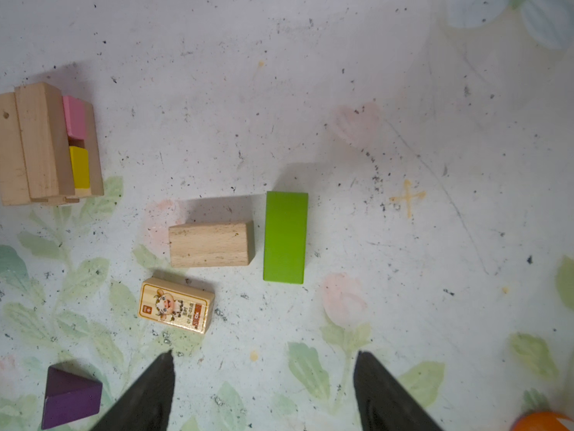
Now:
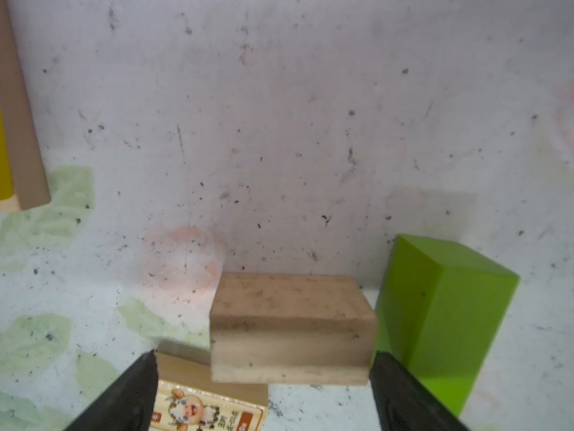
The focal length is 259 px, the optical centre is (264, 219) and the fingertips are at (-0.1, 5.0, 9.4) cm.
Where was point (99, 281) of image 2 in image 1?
[124, 235]
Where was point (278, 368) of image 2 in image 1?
[202, 256]
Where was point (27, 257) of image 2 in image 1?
[91, 225]
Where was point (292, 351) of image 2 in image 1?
[208, 245]
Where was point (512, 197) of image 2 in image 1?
[328, 165]
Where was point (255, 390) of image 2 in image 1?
[203, 291]
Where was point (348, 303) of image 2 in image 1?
[236, 222]
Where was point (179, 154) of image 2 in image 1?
[161, 165]
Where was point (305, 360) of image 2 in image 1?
[214, 250]
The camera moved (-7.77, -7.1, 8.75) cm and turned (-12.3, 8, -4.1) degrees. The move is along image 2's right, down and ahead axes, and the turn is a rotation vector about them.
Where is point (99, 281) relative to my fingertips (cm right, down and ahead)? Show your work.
Match in image 1: (124, 235)
Lens distortion: small
Without the rotation = (124, 235) rotated by (12.3, -8, 4.1) degrees = (72, 165)
Shift in y = 165 − 281 = -116 px
Pixels from centre = 165 − 219 = -54 px
Depth = (focal length × move down − pixels from centre × move ahead) ÷ shift = (259 × (-7.1) − (-54) × 8.75) ÷ (-116) = (-1838.9 − (-472.5)) ÷ (-116) = -1366.4 ÷ (-116) = 11.8 cm
Right of the camera ≈ -7.5 cm
Down from the camera ≈ 2.6 cm
Offset = (right, down, depth) − fingertips = (-7.5, 2.6, 11.8) − (-0.1, 5.0, 9.4) = (-7.4, -2.4, 2.4) cm
Would closing now pinch that exact spot? no
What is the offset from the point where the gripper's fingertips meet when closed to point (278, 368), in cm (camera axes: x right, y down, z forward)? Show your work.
Match in image 1: (202, 256)
Lens distortion: small
Without the rotation = (202, 256) rotated by (12.3, -8, 4.1) degrees = (162, 194)
Shift in y = 194 − 368 = -174 px
Pixels from centre = 194 − 219 = -25 px
Depth = (focal length × move down − pixels from centre × move ahead) ÷ shift = (259 × (-7.1) − (-25) × 8.75) ÷ (-174) = (-1838.9 − (-218.75)) ÷ (-174) = -1620.15 ÷ (-174) = 9.3 cm
Right of the camera ≈ 0.5 cm
Down from the camera ≈ 5.0 cm
Offset = (right, down, depth) − fingertips = (0.5, 5.0, 9.3) − (-0.1, 5.0, 9.4) = (0.6, 0.0, -0.1) cm
Would closing now pinch that exact spot? yes
